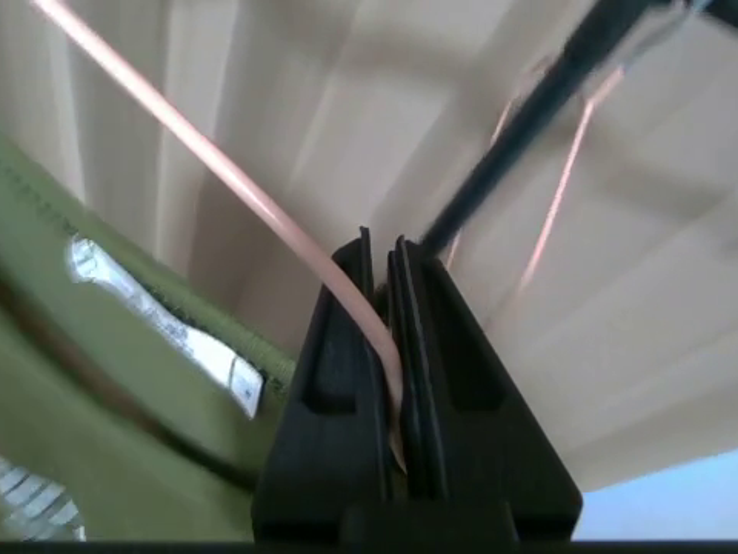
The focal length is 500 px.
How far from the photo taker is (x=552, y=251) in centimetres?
70.7

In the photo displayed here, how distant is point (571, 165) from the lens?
0.59 meters

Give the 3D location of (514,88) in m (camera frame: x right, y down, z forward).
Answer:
(0.147, -0.192, 0.519)

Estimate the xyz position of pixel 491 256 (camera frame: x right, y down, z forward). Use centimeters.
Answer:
(17.5, -3.0, 73.5)

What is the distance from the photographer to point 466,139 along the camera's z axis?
22.63 inches

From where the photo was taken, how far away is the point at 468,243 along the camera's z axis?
2.361 feet

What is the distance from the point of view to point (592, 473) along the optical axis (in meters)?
1.12

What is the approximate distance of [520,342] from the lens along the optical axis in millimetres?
871

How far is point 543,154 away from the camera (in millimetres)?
587

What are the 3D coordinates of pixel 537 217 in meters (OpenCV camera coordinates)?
(0.217, -0.077, 0.663)

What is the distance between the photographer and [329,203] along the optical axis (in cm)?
69.7

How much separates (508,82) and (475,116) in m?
0.05

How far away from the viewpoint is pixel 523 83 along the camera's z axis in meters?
0.52
